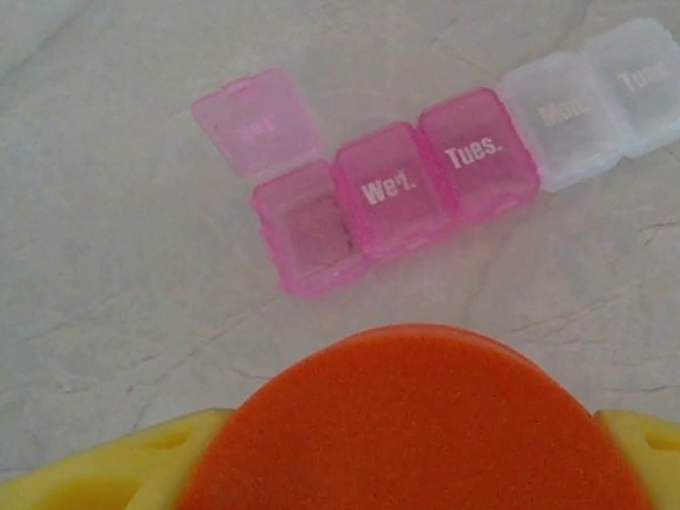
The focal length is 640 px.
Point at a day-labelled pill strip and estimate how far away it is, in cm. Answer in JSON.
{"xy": [451, 167], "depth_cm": 19.5}
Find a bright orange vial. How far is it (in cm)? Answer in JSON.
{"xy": [415, 433], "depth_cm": 7.3}
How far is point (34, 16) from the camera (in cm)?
25.9
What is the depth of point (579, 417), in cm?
7.3
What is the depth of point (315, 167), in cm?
20.1
